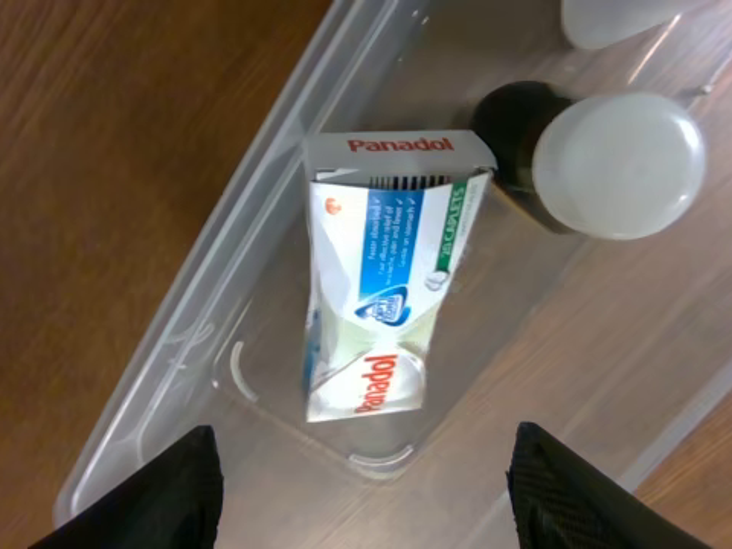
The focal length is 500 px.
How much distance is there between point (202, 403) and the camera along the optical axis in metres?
0.246

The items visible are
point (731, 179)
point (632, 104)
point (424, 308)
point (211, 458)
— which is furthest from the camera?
point (731, 179)

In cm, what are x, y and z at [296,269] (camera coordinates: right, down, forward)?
(-3.2, -0.2, 22.7)

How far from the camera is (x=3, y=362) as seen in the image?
0.247 metres

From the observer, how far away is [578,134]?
15.0 centimetres

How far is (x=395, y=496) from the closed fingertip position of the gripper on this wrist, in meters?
0.178

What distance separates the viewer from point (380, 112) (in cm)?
20.9

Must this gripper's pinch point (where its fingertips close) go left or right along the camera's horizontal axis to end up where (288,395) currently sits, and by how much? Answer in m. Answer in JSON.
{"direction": "left", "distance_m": 0.038}

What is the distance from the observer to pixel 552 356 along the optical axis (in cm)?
23.1

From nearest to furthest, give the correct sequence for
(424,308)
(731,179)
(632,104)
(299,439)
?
(632,104), (424,308), (731,179), (299,439)

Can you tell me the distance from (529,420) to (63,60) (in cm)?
26.6

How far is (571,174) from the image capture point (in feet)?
0.499

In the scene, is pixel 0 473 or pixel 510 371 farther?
pixel 0 473

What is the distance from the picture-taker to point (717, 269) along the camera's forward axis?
0.217m

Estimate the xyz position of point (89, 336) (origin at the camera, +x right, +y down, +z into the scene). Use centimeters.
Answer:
(-13.5, 3.0, 24.1)

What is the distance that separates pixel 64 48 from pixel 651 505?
0.349 m

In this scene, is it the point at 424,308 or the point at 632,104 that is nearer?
the point at 632,104

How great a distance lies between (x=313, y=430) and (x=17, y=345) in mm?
152

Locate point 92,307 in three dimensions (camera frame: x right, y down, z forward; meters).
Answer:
(-0.131, 0.016, 0.237)

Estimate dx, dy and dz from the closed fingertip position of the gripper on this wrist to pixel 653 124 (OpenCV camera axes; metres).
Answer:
(0.086, -0.079, 0.051)

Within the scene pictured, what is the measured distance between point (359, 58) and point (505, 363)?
0.151 m

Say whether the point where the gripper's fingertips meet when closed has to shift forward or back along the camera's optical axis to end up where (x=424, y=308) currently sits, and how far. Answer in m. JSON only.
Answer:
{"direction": "forward", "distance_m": 0.089}

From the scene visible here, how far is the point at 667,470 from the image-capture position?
0.242 meters

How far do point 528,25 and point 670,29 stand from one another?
56mm

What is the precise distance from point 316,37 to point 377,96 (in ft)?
0.110

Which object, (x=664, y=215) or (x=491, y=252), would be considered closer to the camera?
(x=664, y=215)

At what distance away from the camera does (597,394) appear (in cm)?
23.4
